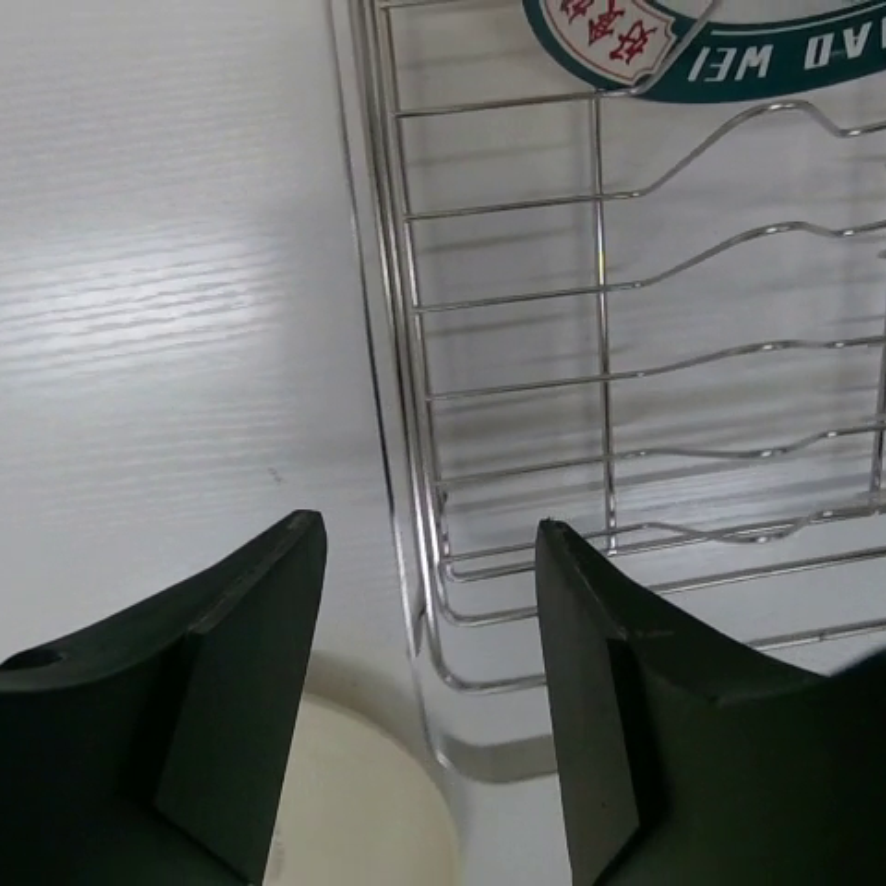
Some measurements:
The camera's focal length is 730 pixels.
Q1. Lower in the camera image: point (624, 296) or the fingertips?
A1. the fingertips

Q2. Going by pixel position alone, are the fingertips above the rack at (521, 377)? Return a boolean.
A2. false

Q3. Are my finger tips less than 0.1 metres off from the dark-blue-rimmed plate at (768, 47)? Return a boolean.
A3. false

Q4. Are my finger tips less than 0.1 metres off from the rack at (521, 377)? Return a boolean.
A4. false

